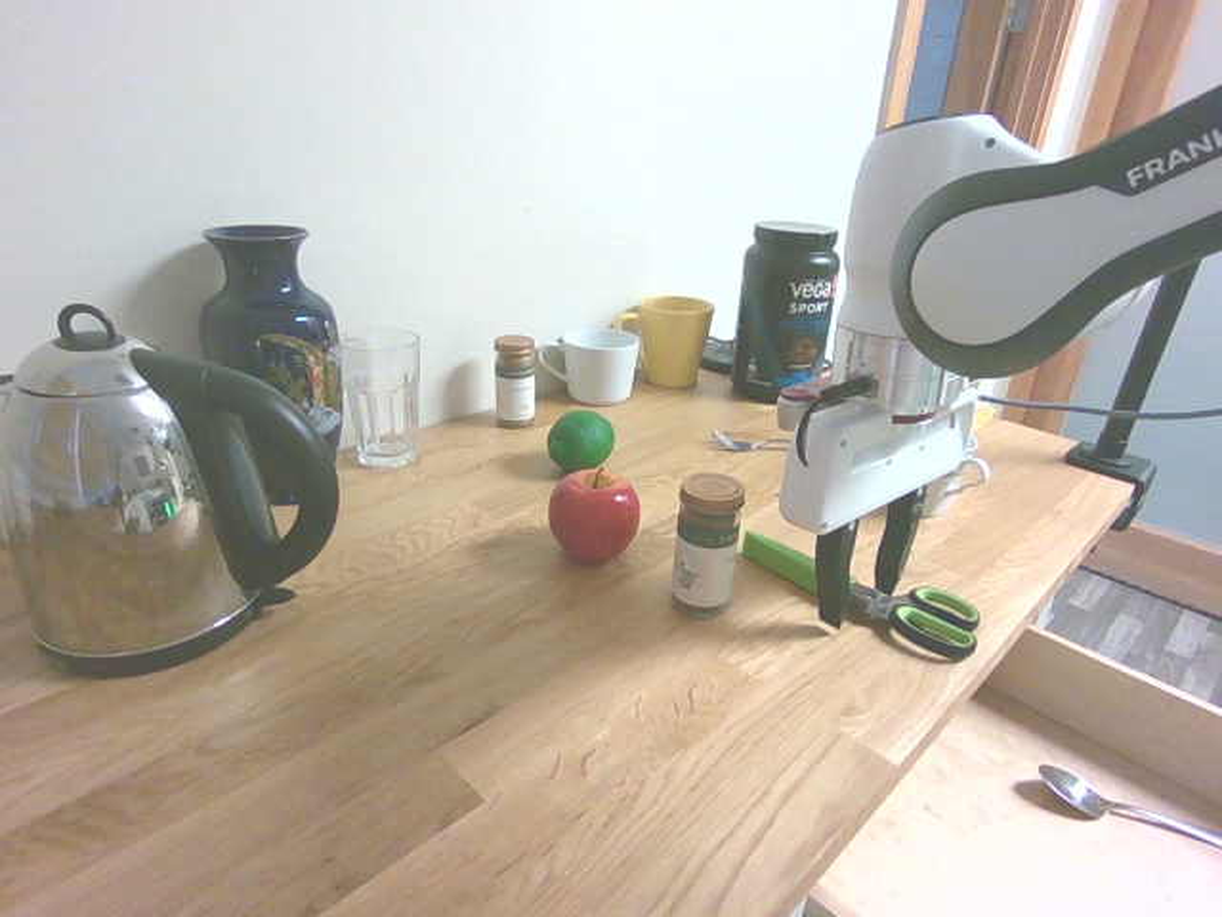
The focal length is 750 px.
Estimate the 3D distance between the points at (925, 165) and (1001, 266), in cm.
13.1
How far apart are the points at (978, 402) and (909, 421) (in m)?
0.10
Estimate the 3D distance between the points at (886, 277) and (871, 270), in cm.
1.1
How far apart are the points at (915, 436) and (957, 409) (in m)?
0.06
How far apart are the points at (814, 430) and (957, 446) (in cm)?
17.9
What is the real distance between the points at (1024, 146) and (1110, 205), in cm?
13.3
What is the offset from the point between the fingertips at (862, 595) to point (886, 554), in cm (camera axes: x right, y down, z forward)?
2.7, -2.9, 2.0
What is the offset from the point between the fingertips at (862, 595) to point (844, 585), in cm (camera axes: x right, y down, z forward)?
-2.8, -1.6, -4.7
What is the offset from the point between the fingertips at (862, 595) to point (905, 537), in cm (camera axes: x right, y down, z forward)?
3.6, -4.5, 0.2
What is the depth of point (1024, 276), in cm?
33.9
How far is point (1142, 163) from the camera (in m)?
0.31
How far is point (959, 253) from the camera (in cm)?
35.3
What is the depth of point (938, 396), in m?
0.49
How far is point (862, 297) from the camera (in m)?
0.49
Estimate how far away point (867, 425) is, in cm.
48.7
